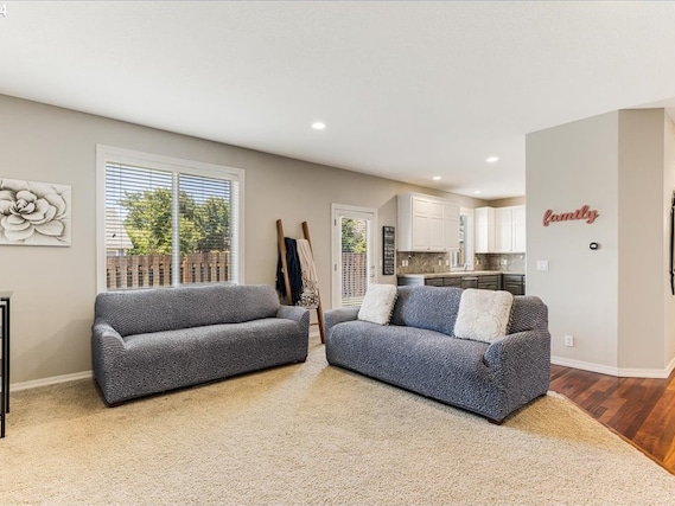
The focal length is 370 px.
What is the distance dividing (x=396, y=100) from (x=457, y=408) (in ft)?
8.77

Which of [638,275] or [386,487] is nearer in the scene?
[386,487]

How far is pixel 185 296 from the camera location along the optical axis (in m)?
3.90

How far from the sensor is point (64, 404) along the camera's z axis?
2.95 metres

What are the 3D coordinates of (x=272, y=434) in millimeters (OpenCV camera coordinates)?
(-438, 1216, 2480)

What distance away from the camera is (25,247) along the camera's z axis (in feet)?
10.9

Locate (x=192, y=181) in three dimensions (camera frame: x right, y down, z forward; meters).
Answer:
(-1.75, -0.86, 4.45)

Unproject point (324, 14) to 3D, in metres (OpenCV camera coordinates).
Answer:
(-0.08, -1.39, 2.16)

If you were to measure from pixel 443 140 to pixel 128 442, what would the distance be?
4313mm

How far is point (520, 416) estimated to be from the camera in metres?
2.77

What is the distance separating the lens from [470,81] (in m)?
3.00

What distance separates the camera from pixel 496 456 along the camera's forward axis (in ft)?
7.24

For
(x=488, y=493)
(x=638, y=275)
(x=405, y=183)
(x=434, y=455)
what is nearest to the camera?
(x=488, y=493)

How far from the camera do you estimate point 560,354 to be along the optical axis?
13.6 ft

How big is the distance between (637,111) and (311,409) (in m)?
4.19

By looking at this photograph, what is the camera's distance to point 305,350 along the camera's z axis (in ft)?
13.7

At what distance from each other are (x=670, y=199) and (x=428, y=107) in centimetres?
275

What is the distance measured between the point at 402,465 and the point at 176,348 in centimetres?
213

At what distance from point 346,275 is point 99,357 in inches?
149

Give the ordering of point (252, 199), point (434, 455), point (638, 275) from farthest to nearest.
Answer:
point (252, 199) > point (638, 275) > point (434, 455)

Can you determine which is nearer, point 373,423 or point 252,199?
point 373,423

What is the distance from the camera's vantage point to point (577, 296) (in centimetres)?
399
